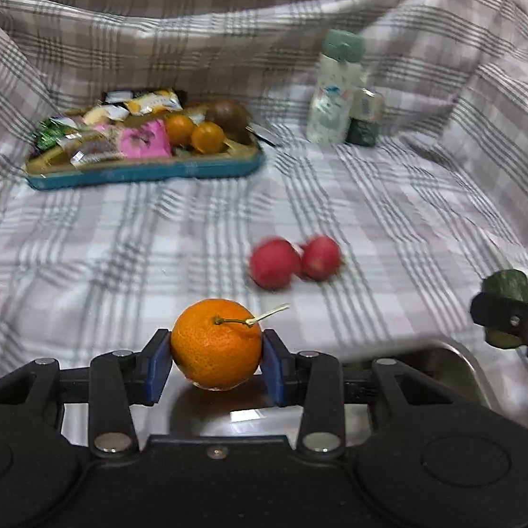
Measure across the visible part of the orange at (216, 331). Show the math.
True size ≈ 3.8 cm
Endpoints: (216, 298), (216, 391)
Size in pixels = 391 - 298 = 93 px
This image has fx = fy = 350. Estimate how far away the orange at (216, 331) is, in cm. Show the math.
Depth = focal length · true size / size in pixels = 350 · 3.8 / 93 = 14.3 cm
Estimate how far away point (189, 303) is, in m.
0.277
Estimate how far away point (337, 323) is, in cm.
26.6
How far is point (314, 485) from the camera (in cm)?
4.9
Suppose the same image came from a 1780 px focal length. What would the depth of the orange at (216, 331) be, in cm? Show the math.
Depth = focal length · true size / size in pixels = 1780 · 3.8 / 93 = 72.7 cm
